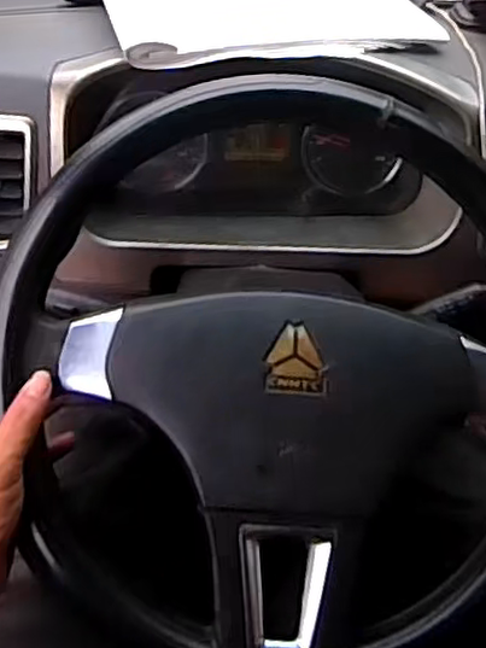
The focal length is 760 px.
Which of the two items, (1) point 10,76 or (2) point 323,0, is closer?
(1) point 10,76

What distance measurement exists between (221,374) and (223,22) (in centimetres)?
33.7

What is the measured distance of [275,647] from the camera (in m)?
0.526

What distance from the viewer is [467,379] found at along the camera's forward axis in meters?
0.550

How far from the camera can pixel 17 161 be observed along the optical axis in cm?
64.5

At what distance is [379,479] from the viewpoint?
53.7 cm

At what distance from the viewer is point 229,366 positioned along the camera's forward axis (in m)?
0.532

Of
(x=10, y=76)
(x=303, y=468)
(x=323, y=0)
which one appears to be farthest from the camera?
(x=323, y=0)

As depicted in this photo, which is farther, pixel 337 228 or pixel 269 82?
pixel 337 228

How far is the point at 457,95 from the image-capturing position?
0.638m

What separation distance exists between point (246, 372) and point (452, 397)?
144mm

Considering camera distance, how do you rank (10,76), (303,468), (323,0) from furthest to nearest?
(323,0) → (10,76) → (303,468)

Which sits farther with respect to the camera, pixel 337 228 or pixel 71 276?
pixel 337 228

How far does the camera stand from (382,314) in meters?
0.548

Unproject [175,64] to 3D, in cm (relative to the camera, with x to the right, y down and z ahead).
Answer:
(-5.7, -21.6, 60.7)

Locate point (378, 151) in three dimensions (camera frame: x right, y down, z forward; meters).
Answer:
(0.139, -0.175, 0.755)

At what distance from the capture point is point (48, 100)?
2.026ft

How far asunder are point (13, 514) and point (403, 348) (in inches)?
10.66

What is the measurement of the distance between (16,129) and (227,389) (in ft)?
0.950

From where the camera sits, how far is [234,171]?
0.754 meters

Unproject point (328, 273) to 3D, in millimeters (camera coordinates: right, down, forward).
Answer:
(79, -48, 704)

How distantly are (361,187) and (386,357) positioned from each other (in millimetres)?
267

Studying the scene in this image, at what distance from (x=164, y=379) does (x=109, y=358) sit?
4.0 cm
